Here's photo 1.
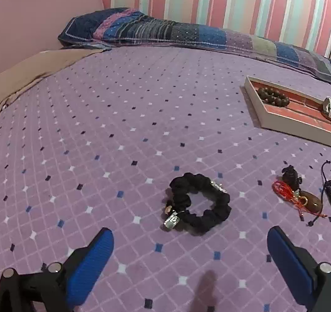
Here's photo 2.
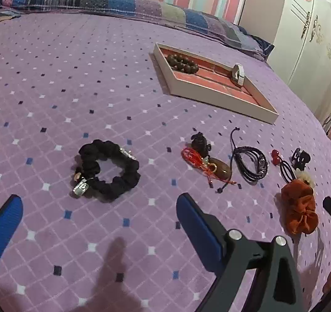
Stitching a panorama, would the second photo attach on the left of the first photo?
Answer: no
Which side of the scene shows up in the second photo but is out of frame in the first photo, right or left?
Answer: right
